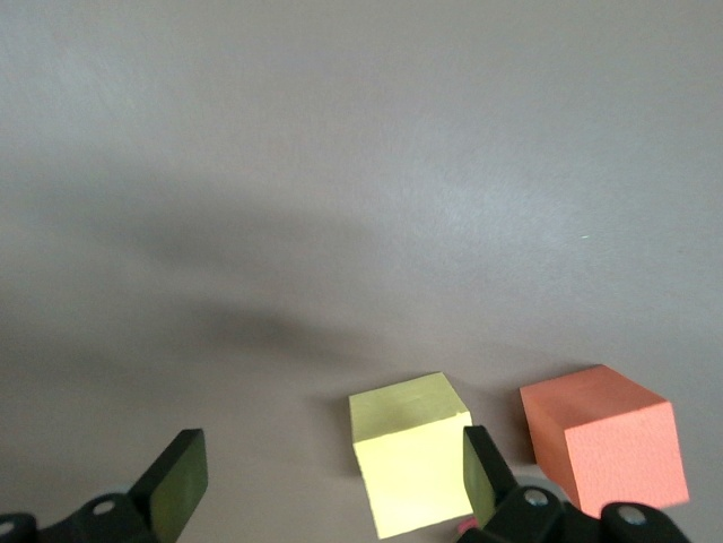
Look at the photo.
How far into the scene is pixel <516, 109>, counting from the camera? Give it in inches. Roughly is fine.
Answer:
10
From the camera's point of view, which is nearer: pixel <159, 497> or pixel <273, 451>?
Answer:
pixel <159, 497>
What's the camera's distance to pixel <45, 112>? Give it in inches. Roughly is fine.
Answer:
10
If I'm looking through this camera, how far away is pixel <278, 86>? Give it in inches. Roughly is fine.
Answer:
10
